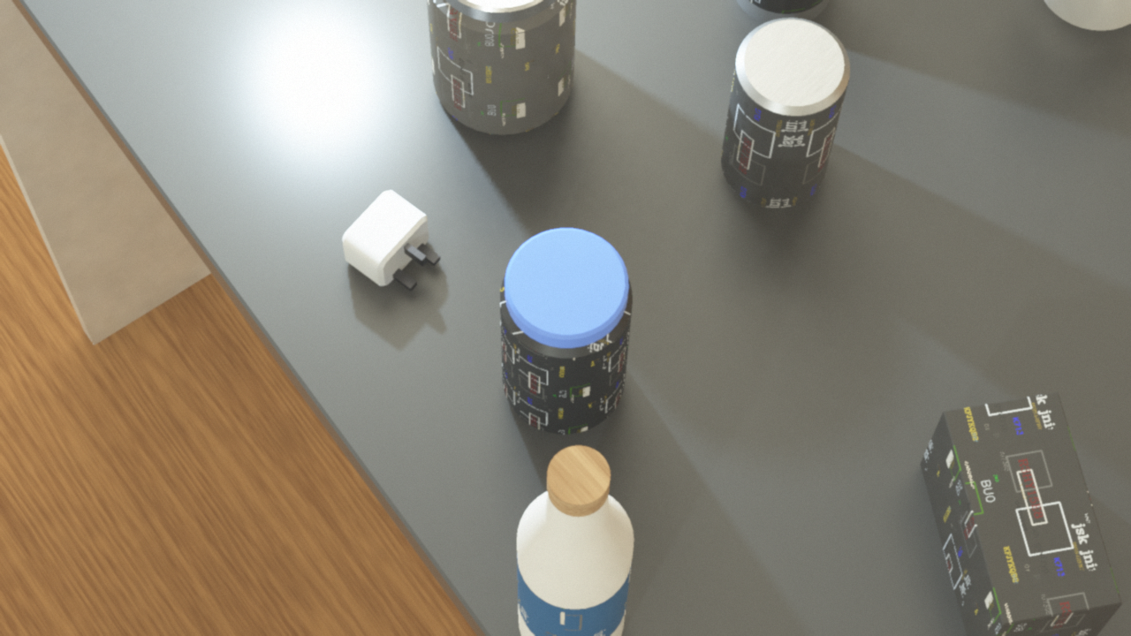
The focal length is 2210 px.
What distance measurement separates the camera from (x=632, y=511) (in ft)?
4.21

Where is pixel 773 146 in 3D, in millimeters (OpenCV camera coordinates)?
(122, -101, 1295)

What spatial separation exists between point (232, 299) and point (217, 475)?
92.8 centimetres

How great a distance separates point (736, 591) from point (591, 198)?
0.27 m

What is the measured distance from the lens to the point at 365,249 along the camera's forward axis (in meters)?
1.32

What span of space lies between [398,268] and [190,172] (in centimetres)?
15.0

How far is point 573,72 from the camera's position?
139.5 centimetres

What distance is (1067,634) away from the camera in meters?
1.22

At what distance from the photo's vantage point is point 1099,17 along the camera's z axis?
55.62 inches

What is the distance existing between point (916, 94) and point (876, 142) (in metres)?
0.04

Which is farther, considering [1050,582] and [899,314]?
[899,314]

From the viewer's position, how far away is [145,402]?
2292 millimetres

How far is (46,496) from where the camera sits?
2247 millimetres

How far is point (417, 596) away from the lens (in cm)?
220.8

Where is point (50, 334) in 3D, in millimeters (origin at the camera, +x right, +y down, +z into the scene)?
(-542, 17, 2324)

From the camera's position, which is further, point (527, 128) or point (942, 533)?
point (527, 128)

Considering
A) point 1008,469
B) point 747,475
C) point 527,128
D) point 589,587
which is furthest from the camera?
point 527,128

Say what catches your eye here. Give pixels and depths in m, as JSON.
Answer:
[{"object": "plug", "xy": [389, 240], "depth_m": 1.318}, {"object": "bottle", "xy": [574, 552], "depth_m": 1.094}]
